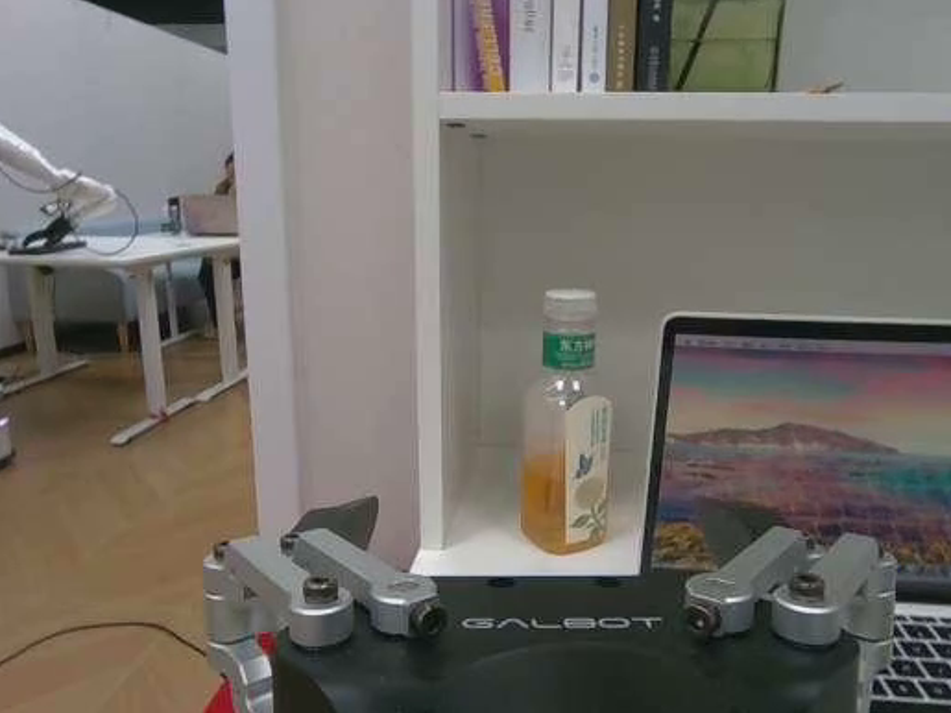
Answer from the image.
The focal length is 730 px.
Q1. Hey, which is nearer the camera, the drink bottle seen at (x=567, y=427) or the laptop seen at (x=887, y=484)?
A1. laptop

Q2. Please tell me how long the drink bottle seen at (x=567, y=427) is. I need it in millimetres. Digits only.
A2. 205

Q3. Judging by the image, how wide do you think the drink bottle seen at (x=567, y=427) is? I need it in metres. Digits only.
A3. 0.069

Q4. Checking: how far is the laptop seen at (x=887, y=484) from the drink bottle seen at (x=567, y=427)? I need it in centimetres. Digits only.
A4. 21.4

